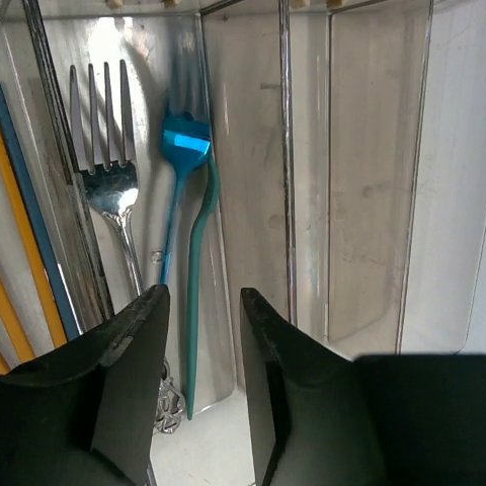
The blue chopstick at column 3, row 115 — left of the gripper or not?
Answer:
yes
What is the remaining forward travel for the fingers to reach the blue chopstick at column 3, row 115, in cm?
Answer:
5.1 centimetres
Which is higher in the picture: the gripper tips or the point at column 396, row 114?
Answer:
the point at column 396, row 114
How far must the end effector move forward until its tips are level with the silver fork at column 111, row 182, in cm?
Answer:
5.4 centimetres
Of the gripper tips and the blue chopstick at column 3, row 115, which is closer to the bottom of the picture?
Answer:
the gripper tips
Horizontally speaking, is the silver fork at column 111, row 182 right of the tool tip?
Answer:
no
